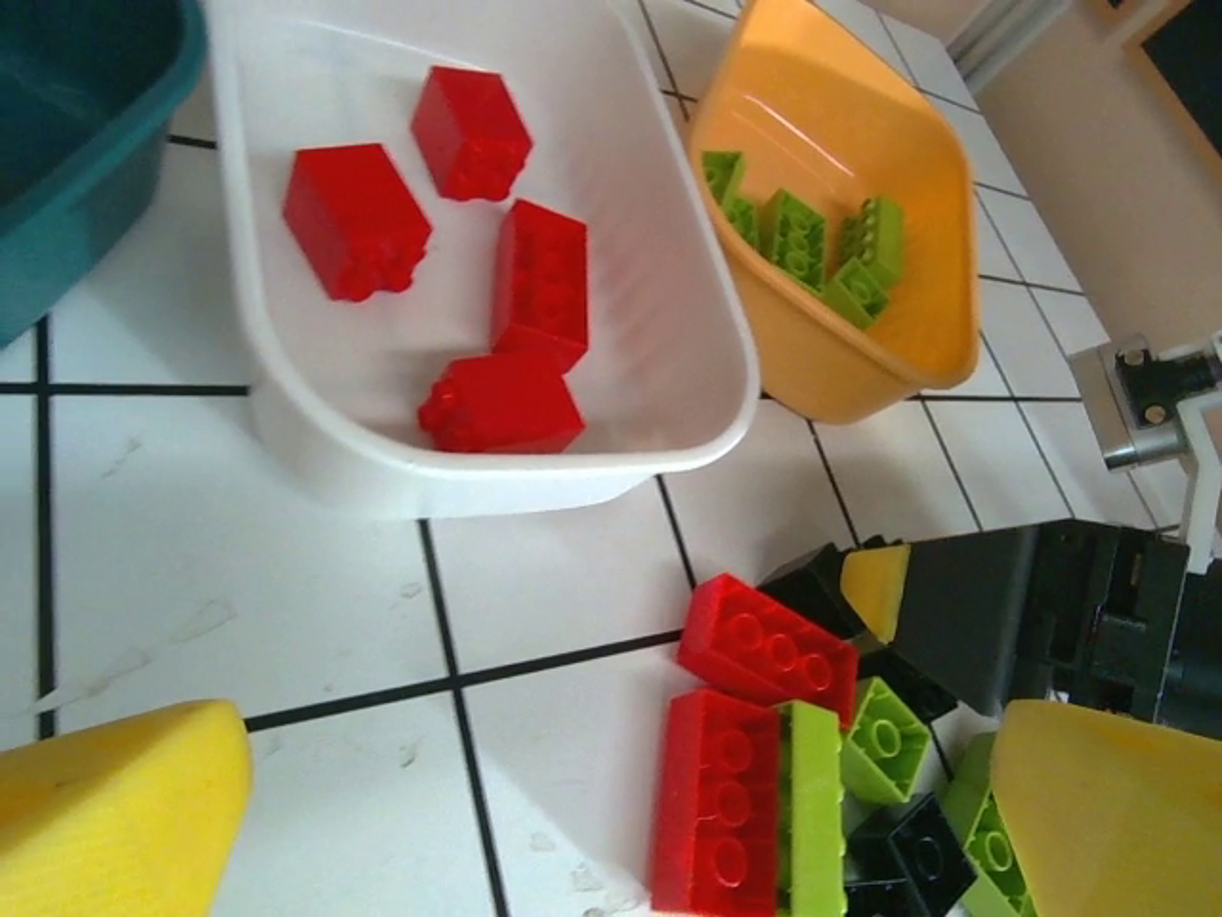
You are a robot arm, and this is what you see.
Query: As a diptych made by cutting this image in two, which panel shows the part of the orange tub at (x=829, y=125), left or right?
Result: right
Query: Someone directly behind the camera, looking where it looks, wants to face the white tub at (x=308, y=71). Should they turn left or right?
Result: left
